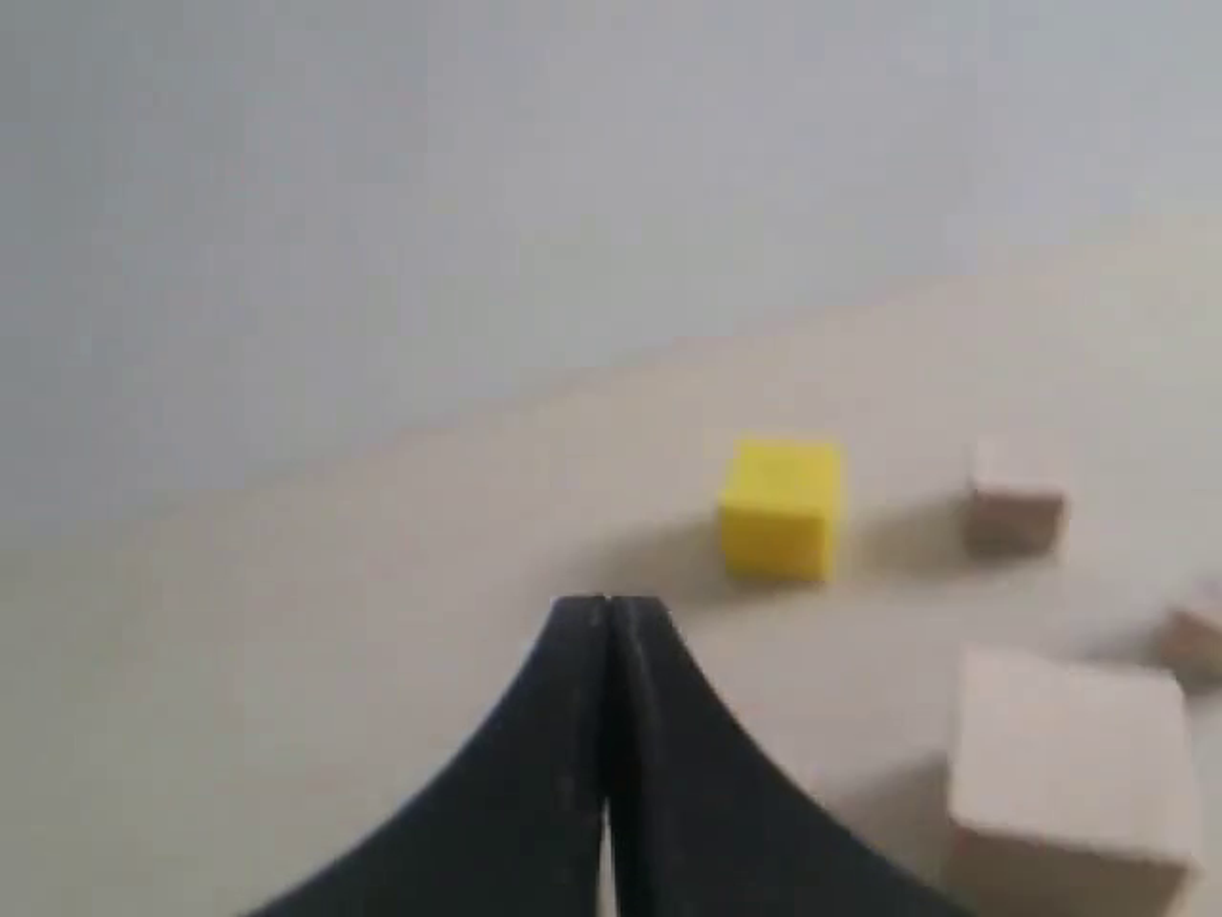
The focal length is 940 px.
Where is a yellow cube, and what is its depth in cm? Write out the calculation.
Pixel: (778, 507)
Edges: (774, 575), (784, 442)
Size in pixels = √((784 - 774)² + (575 - 442)²) = 133 px
True size ≈ 7.5 cm
Distance = focal length · true size / size in pixels = 940 · 7.5 / 133 = 53.0 cm
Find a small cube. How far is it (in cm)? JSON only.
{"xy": [1075, 807], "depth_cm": 33.1}
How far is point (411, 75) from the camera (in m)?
0.574
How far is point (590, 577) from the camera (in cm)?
55.3
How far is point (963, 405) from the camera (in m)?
0.615
